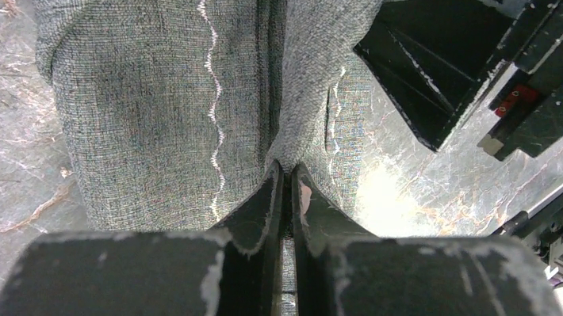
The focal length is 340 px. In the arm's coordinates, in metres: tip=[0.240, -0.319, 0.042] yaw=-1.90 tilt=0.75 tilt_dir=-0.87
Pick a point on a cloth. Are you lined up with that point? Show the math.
Cloth: pixel (201, 30)
Where the gripper would land if lowered vertically: (268, 154)
Offset right in the image ≈ -0.030 m
Offset up in the image ≈ 0.059 m
Image right, in the arm's axes = (cos(yaw), sin(yaw)) = (cos(-1.90), sin(-1.90)) = (-0.323, -0.946)
Image up, in the arm's axes = (-sin(yaw), cos(yaw)) = (0.946, -0.323)
Move = offset right × image right + offset up × image up = -0.030 × (-0.323, -0.946) + 0.059 × (0.946, -0.323) = (0.066, 0.009) m
Target = tip + move = (0.240, -0.319) + (0.066, 0.009) = (0.306, -0.310) m
Distance to move = √(0.066² + 0.009²) = 0.067 m
Lined up (within 0.02 m)? 0.067 ≥ 0.02, so no
